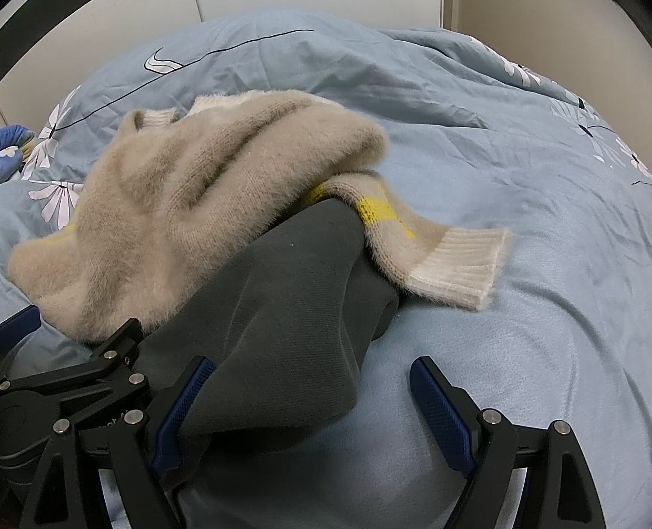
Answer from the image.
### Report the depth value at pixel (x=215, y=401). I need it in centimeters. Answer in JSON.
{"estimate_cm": 7.2}

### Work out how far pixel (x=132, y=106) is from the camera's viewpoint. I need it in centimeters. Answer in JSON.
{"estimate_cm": 26.8}

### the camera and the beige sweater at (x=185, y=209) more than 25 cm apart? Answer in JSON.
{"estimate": false}

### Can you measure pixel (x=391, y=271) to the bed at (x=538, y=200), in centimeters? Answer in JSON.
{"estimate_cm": 16.0}

